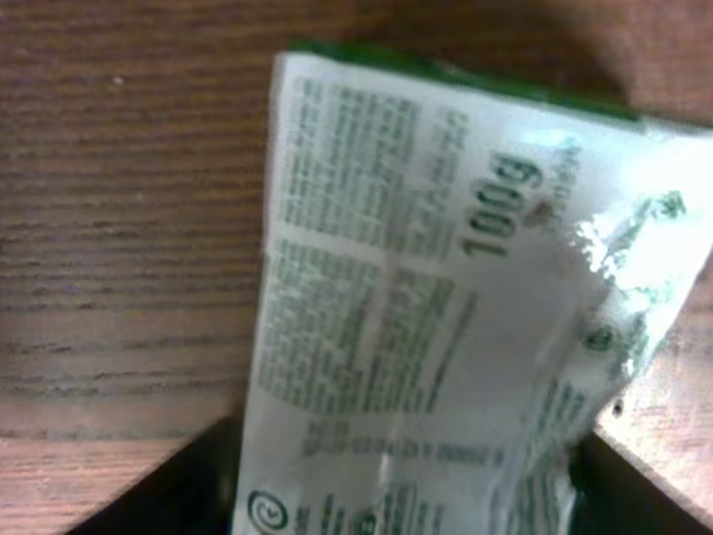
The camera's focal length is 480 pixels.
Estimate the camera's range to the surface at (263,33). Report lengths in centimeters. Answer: 7.4 cm
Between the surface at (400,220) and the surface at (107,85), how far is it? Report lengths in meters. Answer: 0.052 m
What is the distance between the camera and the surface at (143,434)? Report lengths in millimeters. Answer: 99 mm
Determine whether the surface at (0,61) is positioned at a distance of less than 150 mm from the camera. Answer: yes
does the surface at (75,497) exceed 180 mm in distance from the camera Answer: no
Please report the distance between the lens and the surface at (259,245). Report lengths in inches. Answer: 3.3 in
